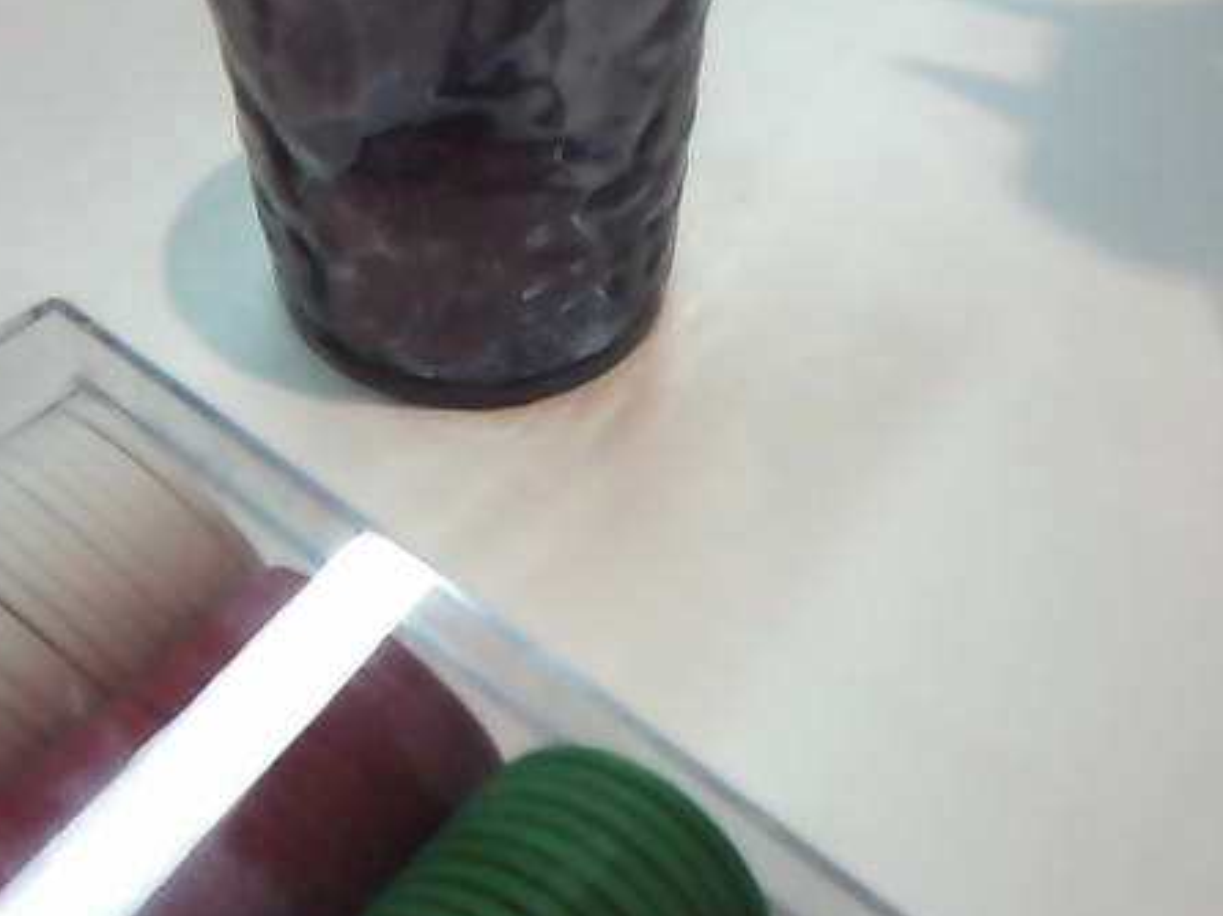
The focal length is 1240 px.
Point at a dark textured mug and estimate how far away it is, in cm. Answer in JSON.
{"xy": [459, 127], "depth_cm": 16.8}
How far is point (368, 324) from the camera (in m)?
0.201
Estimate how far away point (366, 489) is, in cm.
20.0
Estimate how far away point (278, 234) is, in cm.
20.0
